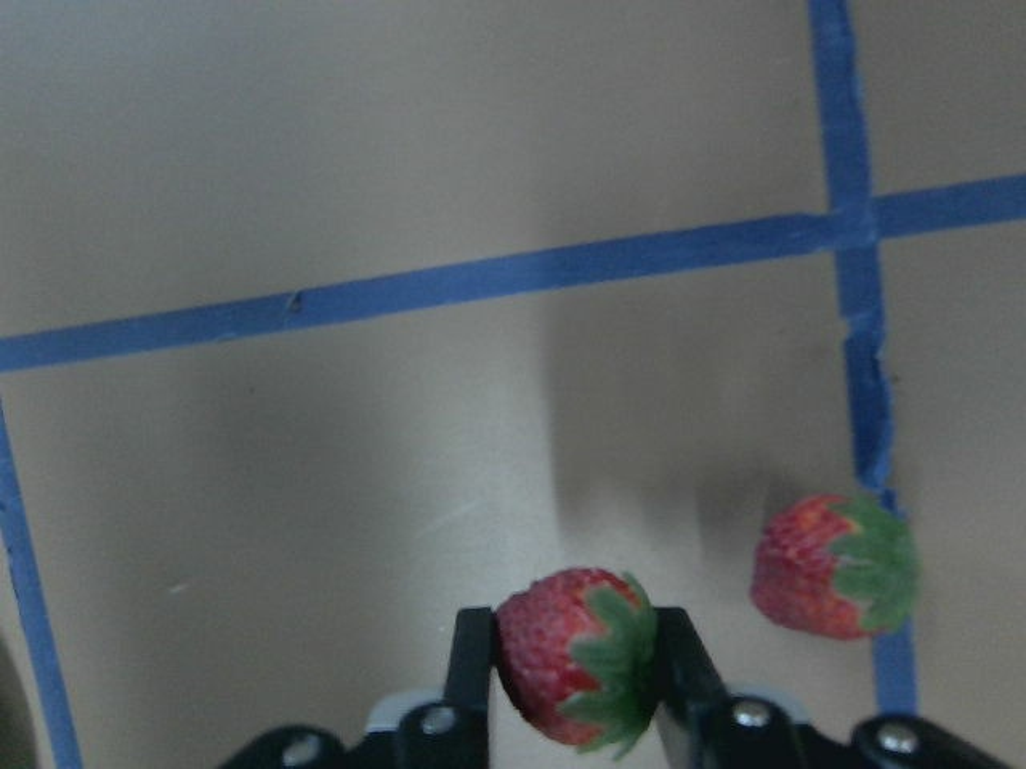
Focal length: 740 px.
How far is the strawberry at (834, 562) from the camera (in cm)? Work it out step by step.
True size ≈ 2.9 cm
Opposite edges: (831, 636), (838, 497)
Apparent size = √((838 − 831)² + (636 − 497)²) = 139 px
Depth = focal length × true size ÷ apparent size = 740 × 2.9 ÷ 139 = 15.4 cm
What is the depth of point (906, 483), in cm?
17.4
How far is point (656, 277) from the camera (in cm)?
17.8
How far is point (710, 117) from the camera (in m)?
0.171
